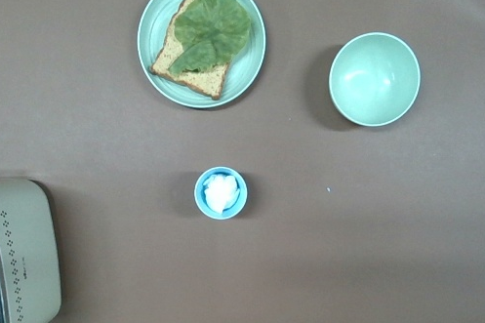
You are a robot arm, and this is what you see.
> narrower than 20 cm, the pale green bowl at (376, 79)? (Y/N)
Y
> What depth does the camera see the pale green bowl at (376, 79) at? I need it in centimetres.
60.0 cm
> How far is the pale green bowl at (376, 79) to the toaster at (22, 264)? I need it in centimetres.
60.5 cm
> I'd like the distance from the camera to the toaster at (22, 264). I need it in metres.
0.535 m
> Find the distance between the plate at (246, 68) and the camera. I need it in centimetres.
60.4 cm
